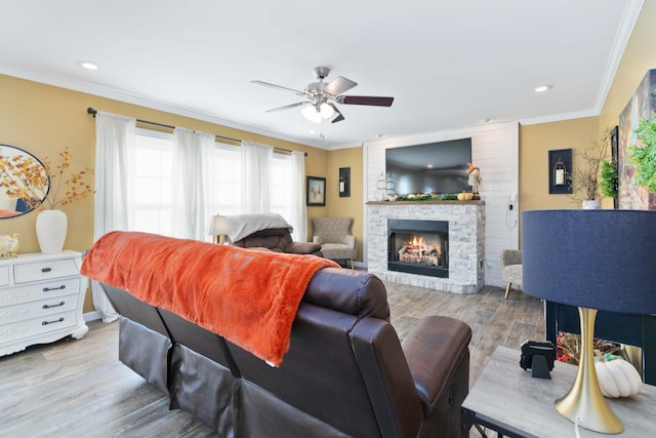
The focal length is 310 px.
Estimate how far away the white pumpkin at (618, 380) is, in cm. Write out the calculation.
Endpoints: (597, 378), (640, 378)
Physical size ≈ 13.5 cm
Apparent size = 640 − 597 = 43 px
Depth = focal length × physical size / apparent size = 310 × 13.5 / 43 = 97.3 cm
